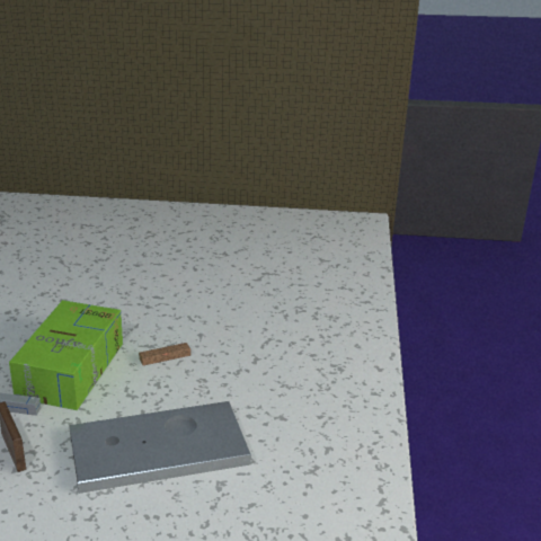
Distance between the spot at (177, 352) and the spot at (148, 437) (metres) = 0.146
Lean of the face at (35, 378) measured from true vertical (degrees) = 0
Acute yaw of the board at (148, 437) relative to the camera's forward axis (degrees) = 72
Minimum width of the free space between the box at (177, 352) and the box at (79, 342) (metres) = 0.027
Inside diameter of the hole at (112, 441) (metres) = 0.013
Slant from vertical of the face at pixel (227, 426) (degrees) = 90
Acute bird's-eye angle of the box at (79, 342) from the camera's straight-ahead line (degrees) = 12
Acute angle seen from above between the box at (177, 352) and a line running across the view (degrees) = 24
